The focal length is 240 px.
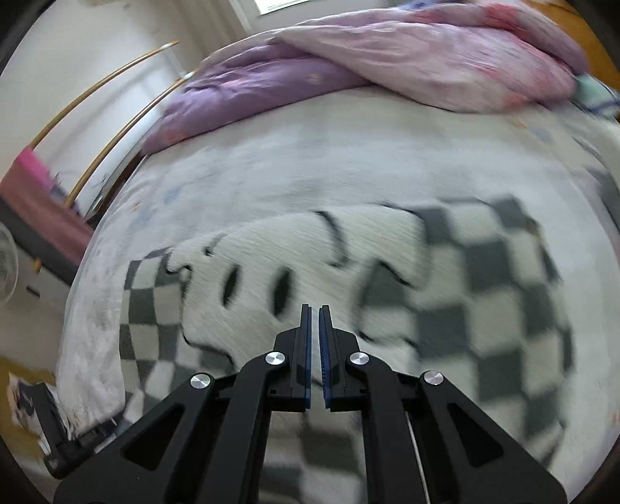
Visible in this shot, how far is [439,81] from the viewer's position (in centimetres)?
34.5

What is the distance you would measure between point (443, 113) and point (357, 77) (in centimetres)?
22.3

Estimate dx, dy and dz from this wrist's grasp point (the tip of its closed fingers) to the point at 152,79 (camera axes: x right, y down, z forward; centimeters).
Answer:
(-145.9, -169.3, 130.8)

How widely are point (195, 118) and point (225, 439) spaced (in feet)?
2.415

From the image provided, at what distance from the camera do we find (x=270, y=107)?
520mm

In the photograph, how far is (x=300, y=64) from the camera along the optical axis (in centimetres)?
50.6

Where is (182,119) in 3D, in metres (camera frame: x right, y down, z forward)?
(-0.368, -0.402, 0.556)

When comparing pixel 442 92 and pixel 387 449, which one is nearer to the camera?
pixel 387 449

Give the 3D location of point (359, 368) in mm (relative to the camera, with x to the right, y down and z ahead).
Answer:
(18, 39, 74)

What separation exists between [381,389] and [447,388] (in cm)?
2.4

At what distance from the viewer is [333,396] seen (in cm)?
6.7

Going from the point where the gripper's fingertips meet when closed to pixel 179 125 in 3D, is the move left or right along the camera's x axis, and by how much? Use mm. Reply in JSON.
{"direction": "left", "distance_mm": 377}

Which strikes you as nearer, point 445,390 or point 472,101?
point 445,390

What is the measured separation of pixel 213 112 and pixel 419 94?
0.526 metres

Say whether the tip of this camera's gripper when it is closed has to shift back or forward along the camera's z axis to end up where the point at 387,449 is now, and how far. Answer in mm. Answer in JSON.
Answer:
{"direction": "back", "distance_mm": 88}

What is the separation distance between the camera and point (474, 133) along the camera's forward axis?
31.3cm

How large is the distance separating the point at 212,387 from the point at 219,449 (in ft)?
0.088

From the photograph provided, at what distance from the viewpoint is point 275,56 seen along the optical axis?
23.37 inches

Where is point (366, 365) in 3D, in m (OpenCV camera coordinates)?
(0.021, 0.038, 0.075)

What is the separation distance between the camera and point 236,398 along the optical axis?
60 millimetres

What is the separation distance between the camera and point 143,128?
1.289 meters

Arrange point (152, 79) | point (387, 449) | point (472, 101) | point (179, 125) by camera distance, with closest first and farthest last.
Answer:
point (387, 449) → point (472, 101) → point (179, 125) → point (152, 79)

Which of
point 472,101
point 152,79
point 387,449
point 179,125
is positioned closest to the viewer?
point 387,449

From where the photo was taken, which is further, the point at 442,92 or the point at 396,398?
the point at 442,92

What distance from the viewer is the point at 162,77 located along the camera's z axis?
1.549 meters

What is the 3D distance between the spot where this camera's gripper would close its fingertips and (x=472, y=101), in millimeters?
509
